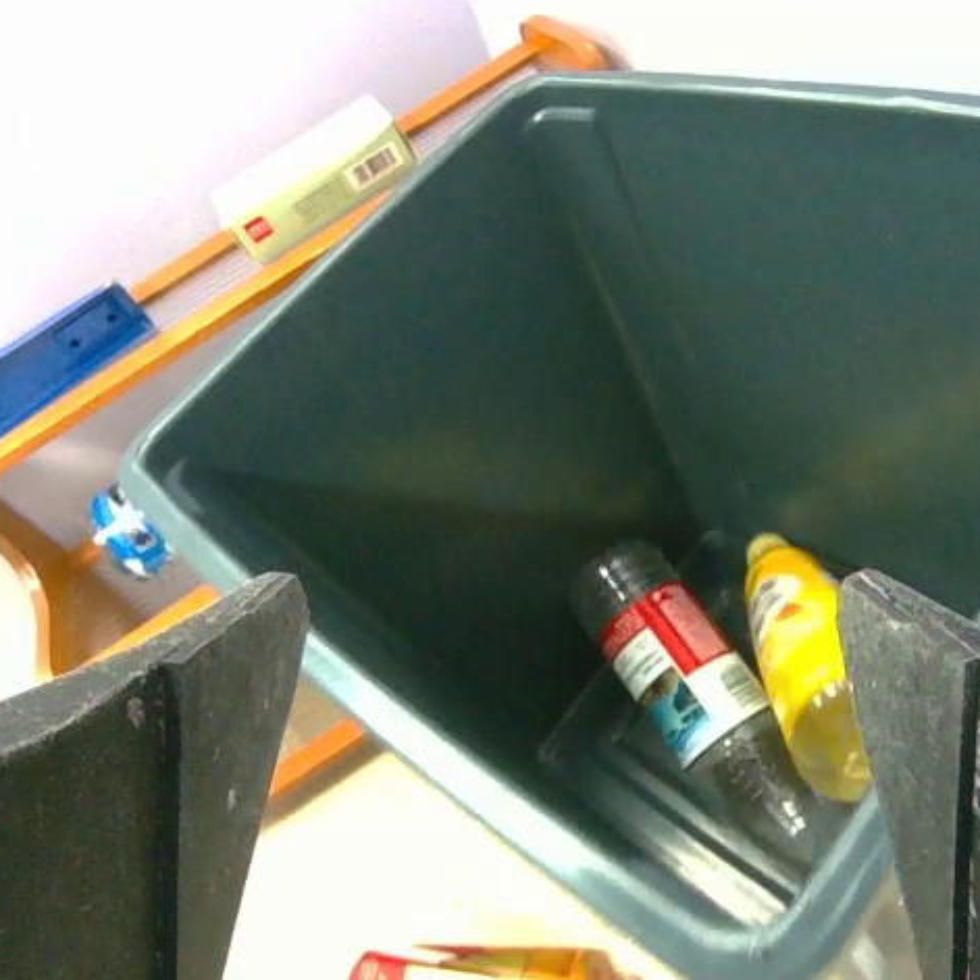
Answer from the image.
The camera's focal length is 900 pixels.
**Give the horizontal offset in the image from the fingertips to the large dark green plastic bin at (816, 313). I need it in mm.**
108 millimetres to the right

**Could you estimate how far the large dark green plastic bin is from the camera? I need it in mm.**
402 millimetres

